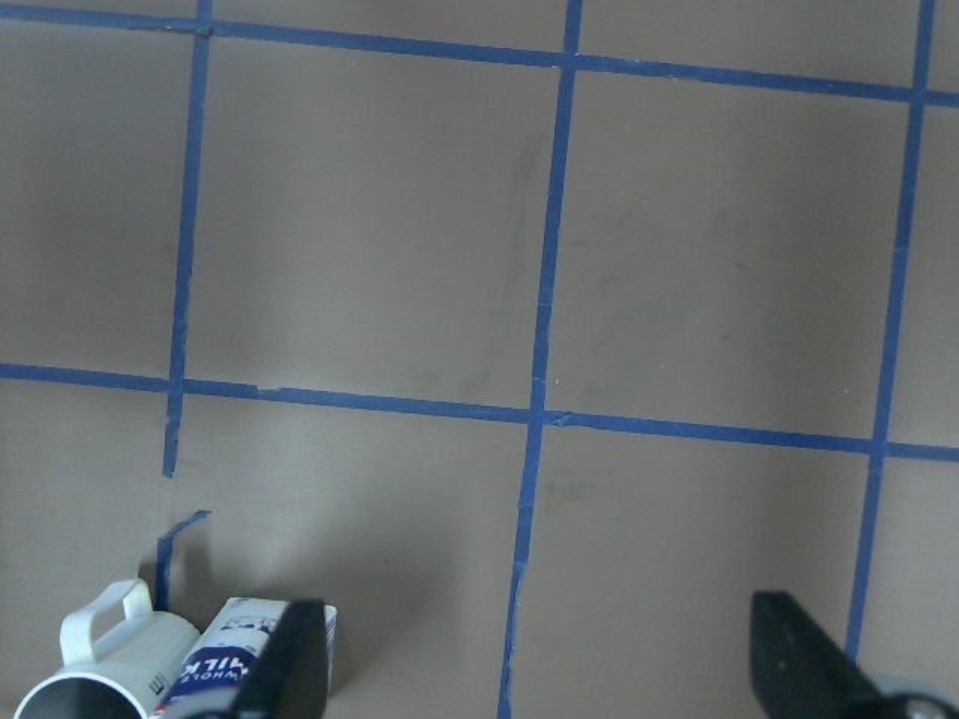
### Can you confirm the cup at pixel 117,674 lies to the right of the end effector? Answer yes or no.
No

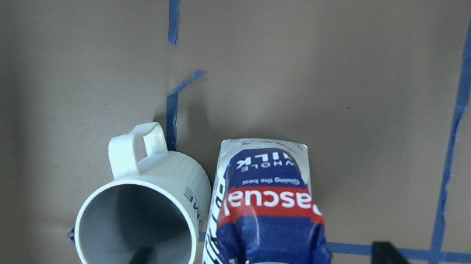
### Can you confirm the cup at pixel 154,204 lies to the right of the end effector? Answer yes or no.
No

